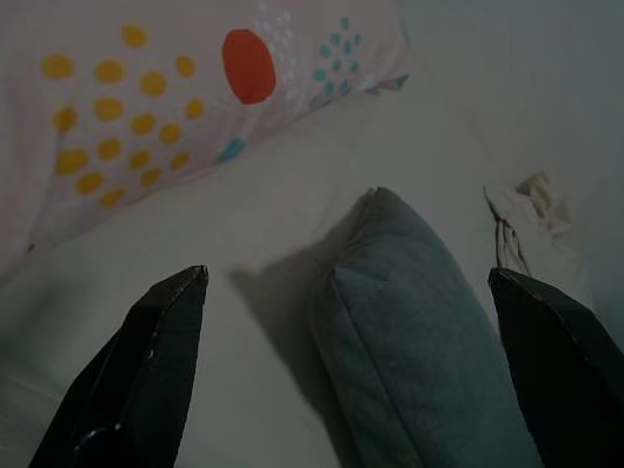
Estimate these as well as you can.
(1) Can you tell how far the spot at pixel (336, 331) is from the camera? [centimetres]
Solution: 35.0 centimetres
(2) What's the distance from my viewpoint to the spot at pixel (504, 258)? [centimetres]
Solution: 88.2 centimetres
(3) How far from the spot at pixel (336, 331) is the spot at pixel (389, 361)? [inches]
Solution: 1.7 inches
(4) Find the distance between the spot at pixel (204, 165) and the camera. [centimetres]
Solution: 36.9 centimetres
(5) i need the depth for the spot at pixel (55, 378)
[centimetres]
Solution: 30.0 centimetres
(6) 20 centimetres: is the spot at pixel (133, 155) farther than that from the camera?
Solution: yes
